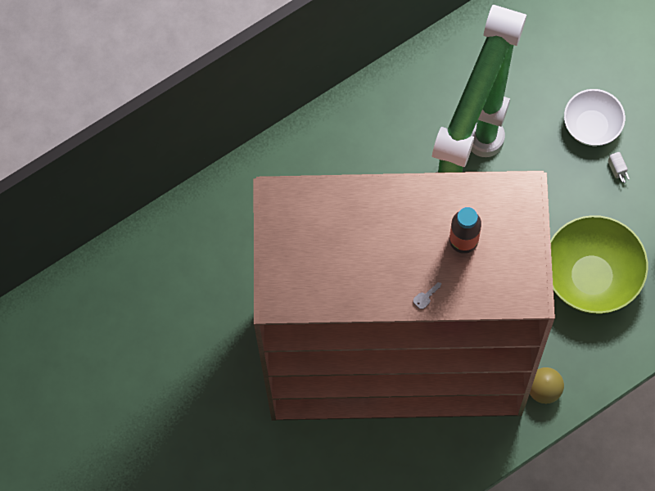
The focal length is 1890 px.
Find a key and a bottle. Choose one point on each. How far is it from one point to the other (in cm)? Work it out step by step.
Key: at (425, 297), depth: about 291.5 cm
Bottle: at (465, 230), depth: about 286.0 cm
Gap across the image: about 11.8 cm
Depth gap = 291.5 - 286.0 = 5.5 cm
Total distance = sqrt(gap across the image^2 + depth gap^2) = sqrt(11.8^2 + 5.5^2) = 13.0 cm
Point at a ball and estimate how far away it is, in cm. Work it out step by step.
Position in the image: (547, 385)
Edges: (542, 403), (554, 369)
Apparent size = sqrt((554 - 542)^2 + (403 - 369)^2) = 36 px
Physical size: about 6.6 cm
Depth = focal length * physical size / apparent size = 1890 * 6.6 / 36 = 346.5 cm
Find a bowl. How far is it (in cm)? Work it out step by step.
Position in the image: (597, 264)
Edges: (596, 216), (602, 313)
Apparent size = sqrt((602 - 596)^2 + (313 - 216)^2) = 97 px
Physical size: about 18.4 cm
Depth = focal length * physical size / apparent size = 1890 * 18.4 / 97 = 358.5 cm
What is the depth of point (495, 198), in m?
2.970
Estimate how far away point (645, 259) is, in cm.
351.2
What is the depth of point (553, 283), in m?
3.533
